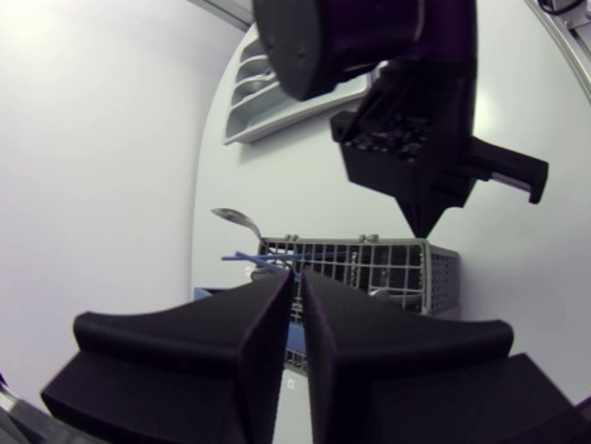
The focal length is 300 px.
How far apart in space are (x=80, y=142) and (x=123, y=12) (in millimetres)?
533

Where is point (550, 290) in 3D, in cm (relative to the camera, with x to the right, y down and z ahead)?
(26.3, 7.9, 22.0)

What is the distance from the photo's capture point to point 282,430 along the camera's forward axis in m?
0.451

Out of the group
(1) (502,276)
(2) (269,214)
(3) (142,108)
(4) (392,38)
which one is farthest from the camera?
(3) (142,108)

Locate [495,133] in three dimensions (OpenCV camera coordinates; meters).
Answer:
(0.239, -0.101, 0.287)

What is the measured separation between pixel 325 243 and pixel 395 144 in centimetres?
18.5

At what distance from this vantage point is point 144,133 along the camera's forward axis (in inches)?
29.55

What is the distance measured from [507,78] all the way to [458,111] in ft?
0.858

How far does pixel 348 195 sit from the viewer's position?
43.7 cm

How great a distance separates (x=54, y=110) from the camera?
21.88 inches

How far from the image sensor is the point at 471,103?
0.136 meters

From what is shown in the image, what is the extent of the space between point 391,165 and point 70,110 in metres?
0.841

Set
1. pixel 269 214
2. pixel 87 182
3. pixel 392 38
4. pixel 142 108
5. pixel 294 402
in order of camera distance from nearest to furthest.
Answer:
1. pixel 392 38
2. pixel 294 402
3. pixel 269 214
4. pixel 87 182
5. pixel 142 108

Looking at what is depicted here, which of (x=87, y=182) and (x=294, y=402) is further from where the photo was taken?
(x=87, y=182)

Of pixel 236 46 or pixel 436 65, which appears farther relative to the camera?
pixel 236 46

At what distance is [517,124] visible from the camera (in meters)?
0.265

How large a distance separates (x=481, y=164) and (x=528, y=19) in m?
0.330

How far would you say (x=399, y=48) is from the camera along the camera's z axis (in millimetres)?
109

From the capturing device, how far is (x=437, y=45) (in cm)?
11.5

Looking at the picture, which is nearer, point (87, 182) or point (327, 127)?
point (327, 127)

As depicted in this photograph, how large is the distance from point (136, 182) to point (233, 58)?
48.6cm

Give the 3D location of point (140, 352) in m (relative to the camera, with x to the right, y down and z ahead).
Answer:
(-0.024, 0.021, 0.039)

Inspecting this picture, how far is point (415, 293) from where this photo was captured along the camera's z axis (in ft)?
0.732
